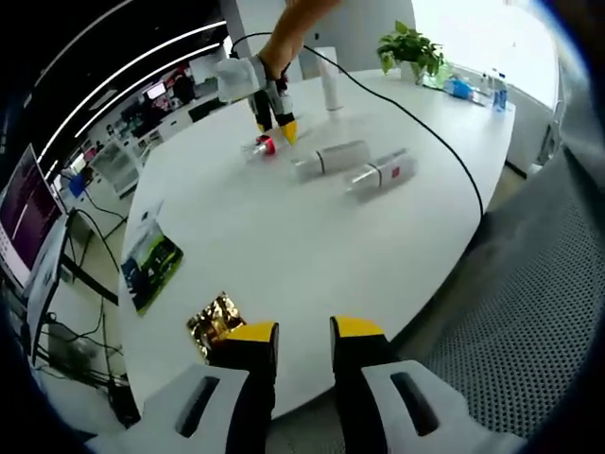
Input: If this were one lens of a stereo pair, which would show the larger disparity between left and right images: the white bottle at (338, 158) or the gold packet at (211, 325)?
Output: the gold packet
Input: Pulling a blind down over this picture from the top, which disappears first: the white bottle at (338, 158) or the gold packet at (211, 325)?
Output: the white bottle
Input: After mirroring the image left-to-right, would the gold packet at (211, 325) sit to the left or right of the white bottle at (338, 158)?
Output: right
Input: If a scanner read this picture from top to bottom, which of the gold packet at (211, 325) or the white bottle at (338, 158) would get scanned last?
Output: the gold packet
